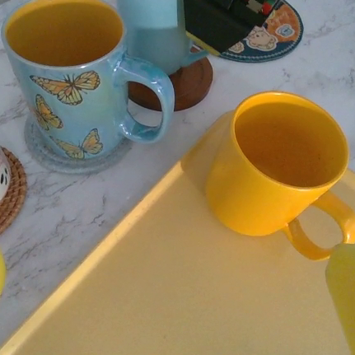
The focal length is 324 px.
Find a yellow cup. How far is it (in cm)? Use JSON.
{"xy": [274, 166], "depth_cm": 29.4}
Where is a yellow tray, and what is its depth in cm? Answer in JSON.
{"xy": [147, 293], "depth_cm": 24.6}
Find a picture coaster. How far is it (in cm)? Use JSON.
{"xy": [272, 31], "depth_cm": 43.5}
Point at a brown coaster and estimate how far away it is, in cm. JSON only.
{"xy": [184, 89], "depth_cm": 35.7}
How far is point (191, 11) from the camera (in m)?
0.250
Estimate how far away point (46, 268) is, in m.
0.254
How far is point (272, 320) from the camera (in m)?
0.242
